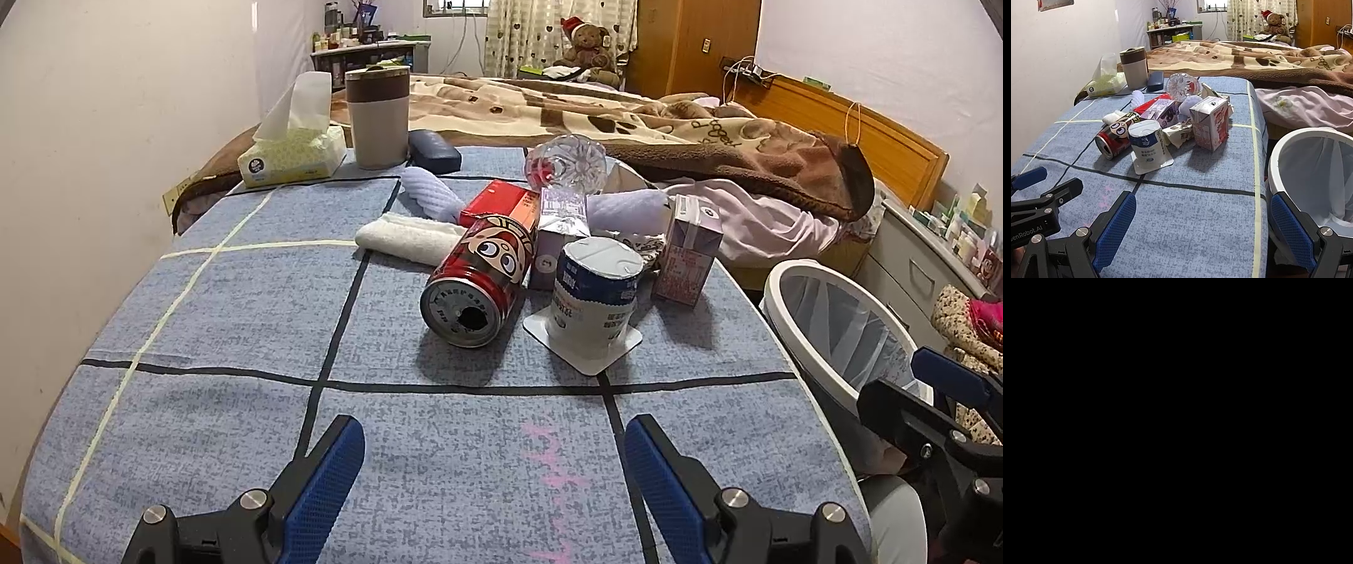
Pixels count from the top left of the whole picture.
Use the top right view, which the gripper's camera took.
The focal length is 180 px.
[INFO] 3D dist the bin at (1277,153) to point (1324,35): 210.4 centimetres.
[INFO] farther item, the bin at (1277,153) vs point (1243,99): Point (1243,99).
[INFO] depth of point (1205,171): 25.1 centimetres.
[INFO] d_depth(point (1336,30), point (1318,213)): 87.5 centimetres.
[INFO] distance from point (1133,14) to point (1205,171): 251.8 centimetres.
[INFO] 3D dist point (1336,30) to point (1318,213): 214.4 centimetres.
[INFO] point (1324,35)-to-point (1133,14) depth gap: 67.4 centimetres.
[INFO] point (1072,37) z distance from camera: 123.9 centimetres.
